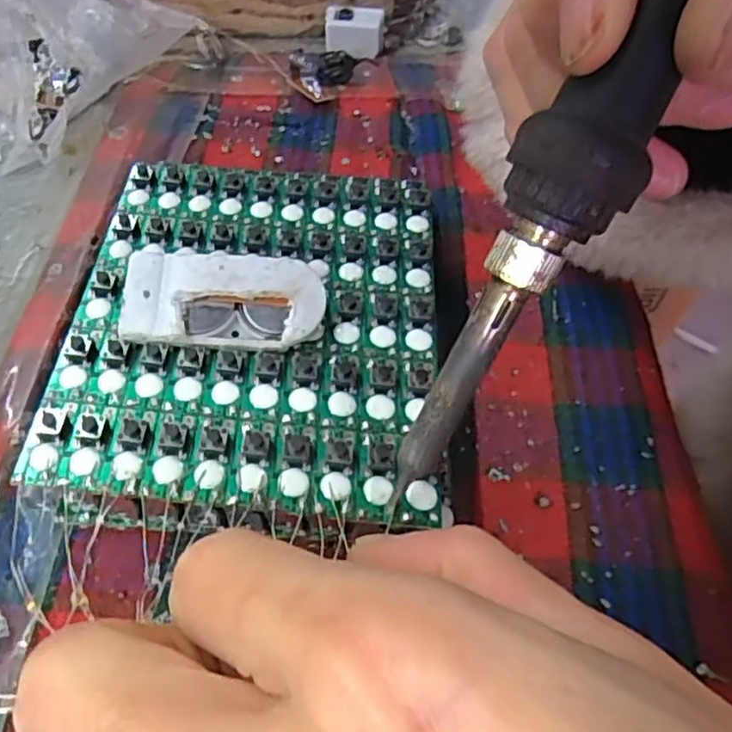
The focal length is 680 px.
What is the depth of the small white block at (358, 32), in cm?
31.6
